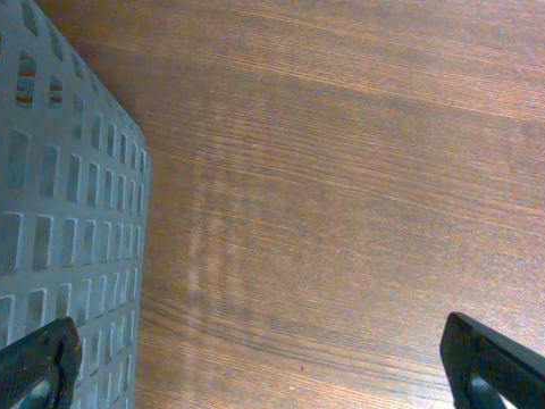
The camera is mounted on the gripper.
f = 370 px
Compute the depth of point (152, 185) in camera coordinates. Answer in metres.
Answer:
Estimated at 0.378m.
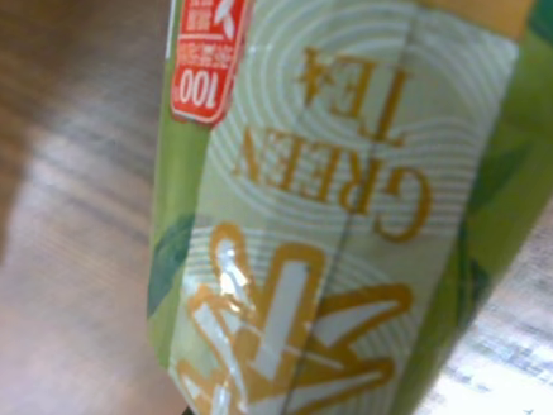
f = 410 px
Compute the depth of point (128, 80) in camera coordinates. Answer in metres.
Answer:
Estimated at 0.113m.
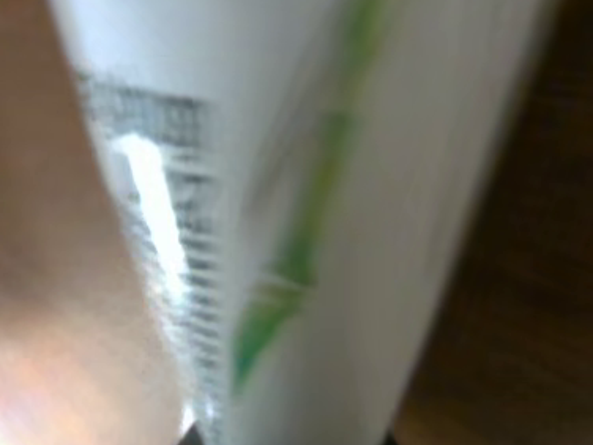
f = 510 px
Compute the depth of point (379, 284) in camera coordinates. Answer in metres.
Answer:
Estimated at 0.085m.
